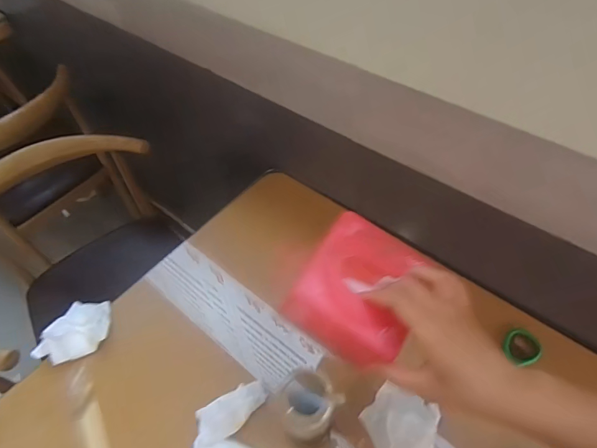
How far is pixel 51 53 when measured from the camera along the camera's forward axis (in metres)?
1.444

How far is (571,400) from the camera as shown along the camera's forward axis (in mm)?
286

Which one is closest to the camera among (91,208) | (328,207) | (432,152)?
(432,152)

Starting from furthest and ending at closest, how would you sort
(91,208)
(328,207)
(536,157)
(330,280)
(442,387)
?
(91,208) → (328,207) → (536,157) → (330,280) → (442,387)

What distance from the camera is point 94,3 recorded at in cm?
83.1

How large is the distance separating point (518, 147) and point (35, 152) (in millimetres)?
896

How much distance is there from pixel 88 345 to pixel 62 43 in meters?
1.312

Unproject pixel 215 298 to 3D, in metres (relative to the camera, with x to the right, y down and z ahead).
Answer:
(-0.341, 0.308, 1.637)

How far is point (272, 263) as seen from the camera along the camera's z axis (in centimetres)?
72.8

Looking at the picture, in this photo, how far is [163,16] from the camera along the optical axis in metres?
0.732

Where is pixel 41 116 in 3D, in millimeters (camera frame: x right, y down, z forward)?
(-698, -293, 1081)

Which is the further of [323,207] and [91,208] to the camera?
[91,208]

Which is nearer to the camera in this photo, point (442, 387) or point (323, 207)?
point (442, 387)

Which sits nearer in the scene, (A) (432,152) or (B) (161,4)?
(A) (432,152)

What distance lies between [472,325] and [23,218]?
129.1 cm

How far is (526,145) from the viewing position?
429 millimetres

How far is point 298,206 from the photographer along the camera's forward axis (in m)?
0.733

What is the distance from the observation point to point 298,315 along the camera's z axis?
39.6 centimetres

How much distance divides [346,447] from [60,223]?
151.8cm

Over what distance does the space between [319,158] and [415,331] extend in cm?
52.2

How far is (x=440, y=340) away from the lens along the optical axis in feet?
1.046

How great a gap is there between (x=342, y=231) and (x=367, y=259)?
0.118ft

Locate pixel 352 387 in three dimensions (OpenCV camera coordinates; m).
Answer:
(0.071, 0.214, 0.521)
